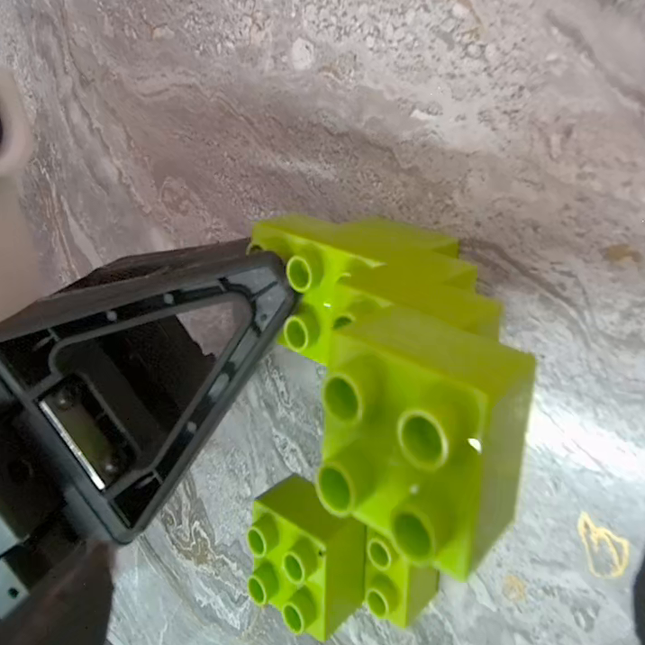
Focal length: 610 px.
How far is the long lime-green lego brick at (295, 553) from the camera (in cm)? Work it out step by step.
Physical size: about 4.1 cm
Edge pixels: (253, 518), (358, 605)
Size in pixels = sqrt((358 - 253)^2 + (605 - 518)^2) = 136 px
Depth = focal length * physical size / size in pixels = 610 * 4.1 / 136 = 18.4 cm
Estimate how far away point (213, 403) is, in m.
0.17
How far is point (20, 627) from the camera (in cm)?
7.7
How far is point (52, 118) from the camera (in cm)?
32.6
